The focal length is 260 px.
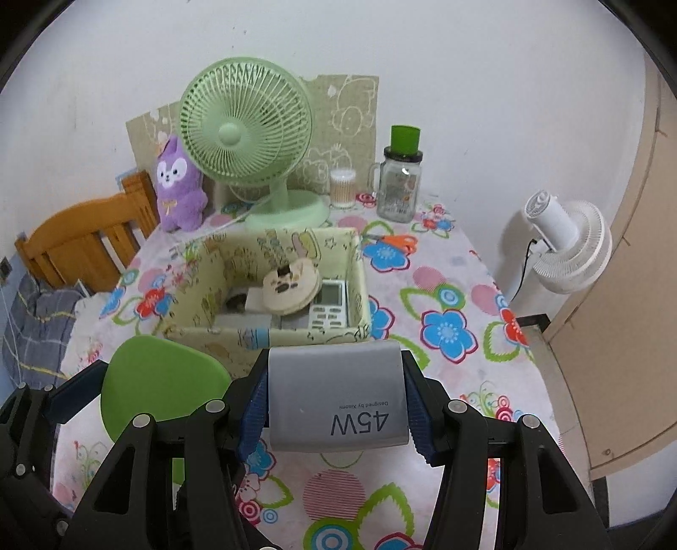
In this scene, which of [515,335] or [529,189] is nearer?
[515,335]

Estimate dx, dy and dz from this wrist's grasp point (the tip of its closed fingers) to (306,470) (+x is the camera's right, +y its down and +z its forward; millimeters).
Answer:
(-30, 137, 77)

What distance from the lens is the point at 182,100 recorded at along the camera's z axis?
0.254 meters

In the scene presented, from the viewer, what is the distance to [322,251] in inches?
12.71

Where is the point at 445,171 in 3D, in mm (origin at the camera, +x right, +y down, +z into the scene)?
(267, -290, 554)

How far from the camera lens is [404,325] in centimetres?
32.4

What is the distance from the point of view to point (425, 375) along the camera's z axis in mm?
273

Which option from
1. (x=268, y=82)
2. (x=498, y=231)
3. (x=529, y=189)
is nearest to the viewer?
(x=268, y=82)

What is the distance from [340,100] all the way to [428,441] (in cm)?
56.9

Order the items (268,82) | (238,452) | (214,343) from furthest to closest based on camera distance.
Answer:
(268,82) → (214,343) → (238,452)

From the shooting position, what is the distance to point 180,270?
41.1 cm

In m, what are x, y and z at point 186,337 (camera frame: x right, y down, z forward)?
(-0.133, 0.042, 0.201)

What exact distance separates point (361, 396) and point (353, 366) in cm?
1.2

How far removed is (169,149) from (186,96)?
229 millimetres

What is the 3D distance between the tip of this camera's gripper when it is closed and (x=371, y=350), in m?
0.033

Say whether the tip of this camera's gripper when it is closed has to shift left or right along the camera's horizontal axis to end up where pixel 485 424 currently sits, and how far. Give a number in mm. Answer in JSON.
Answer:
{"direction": "right", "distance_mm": 45}

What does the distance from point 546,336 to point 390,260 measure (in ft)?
4.128

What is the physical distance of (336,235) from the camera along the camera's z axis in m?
0.310

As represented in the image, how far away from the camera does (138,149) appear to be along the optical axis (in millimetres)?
430

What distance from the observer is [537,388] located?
0.243 meters

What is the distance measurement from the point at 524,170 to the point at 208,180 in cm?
83.1

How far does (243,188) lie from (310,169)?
16.6 cm

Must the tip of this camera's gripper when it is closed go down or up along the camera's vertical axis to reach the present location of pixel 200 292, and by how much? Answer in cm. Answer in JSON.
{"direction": "up", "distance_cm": 3.4}

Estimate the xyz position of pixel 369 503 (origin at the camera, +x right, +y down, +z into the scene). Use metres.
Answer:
(0.030, 0.198, 0.181)

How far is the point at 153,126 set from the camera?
40.2cm

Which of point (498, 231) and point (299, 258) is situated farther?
point (498, 231)

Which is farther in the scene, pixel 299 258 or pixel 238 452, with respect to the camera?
pixel 299 258
